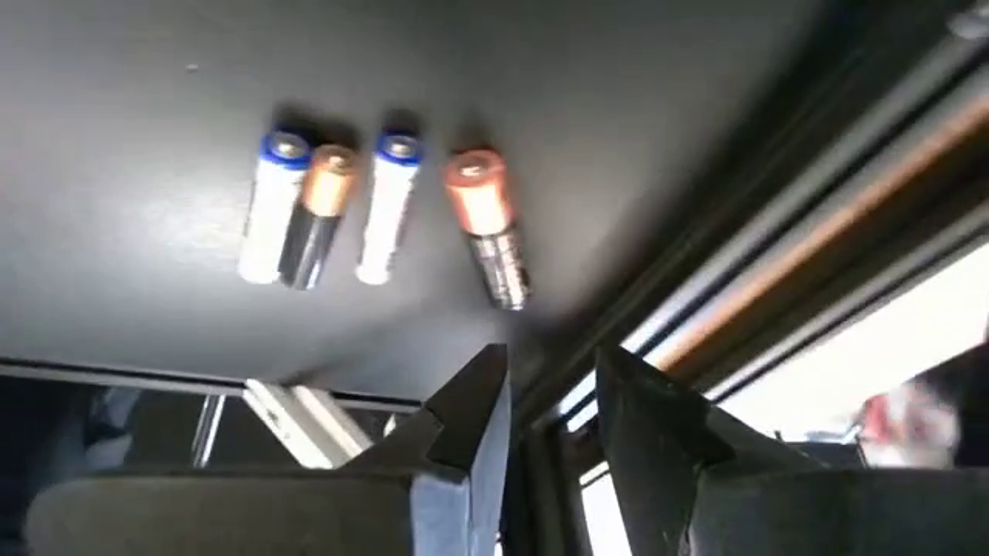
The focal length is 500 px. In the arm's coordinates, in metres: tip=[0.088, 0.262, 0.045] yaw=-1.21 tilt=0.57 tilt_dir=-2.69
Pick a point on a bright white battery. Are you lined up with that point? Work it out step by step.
Bright white battery: at (283, 159)
Where the gripper would land: (527, 215)
Gap right in the image ≈ -0.053 m
Gap up in the image ≈ 0.033 m
Image right, in the arm's axes = (cos(yaw), sin(yaw)) = (cos(-1.21), sin(-1.21)) = (0.353, -0.936)
Image up, in the arm's axes = (-sin(yaw), cos(yaw)) = (0.936, 0.353)
Move = gap right × image right + gap up × image up = -0.053 × (0.353, -0.936) + 0.033 × (0.936, 0.353) = (0.012, 0.061) m
New position = tip + move = (0.088, 0.262) + (0.012, 0.061) = (0.100, 0.323) m
Distance to move = √(0.012² + 0.061²) = 0.062 m
Lined up (within 0.02 m)? 0.062 ≥ 0.02, so no
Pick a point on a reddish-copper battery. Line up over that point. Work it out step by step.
Reddish-copper battery: at (475, 169)
Where the gripper would land: (527, 215)
Gap right in the image ≈ -0.014 m
Gap up in the image ≈ 0.020 m
Image right, in the arm's axes = (cos(yaw), sin(yaw)) = (cos(-1.21), sin(-1.21)) = (0.353, -0.936)
Image up, in the arm's axes = (-sin(yaw), cos(yaw)) = (0.936, 0.353)
Move = gap right × image right + gap up × image up = -0.014 × (0.353, -0.936) + 0.020 × (0.936, 0.353) = (0.014, 0.020) m
New position = tip + move = (0.088, 0.262) + (0.014, 0.020) = (0.102, 0.282) m
Distance to move = √(0.014² + 0.020²) = 0.024 m
Lined up already (within 0.02 m)? 0.024 ≥ 0.02, so no
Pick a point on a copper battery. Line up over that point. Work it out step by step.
Copper battery: at (328, 183)
Where the gripper would land: (527, 215)
Gap right in the image ≈ -0.045 m
Gap up in the image ≈ 0.025 m
Image right, in the arm's axes = (cos(yaw), sin(yaw)) = (cos(-1.21), sin(-1.21)) = (0.353, -0.936)
Image up, in the arm's axes = (-sin(yaw), cos(yaw)) = (0.936, 0.353)
Move = gap right × image right + gap up × image up = -0.045 × (0.353, -0.936) + 0.025 × (0.936, 0.353) = (0.008, 0.051) m
New position = tip + move = (0.088, 0.262) + (0.008, 0.051) = (0.096, 0.313) m
Distance to move = √(0.008² + 0.051²) = 0.052 m
Lined up already (within 0.02 m)? 0.052 ≥ 0.02, so no
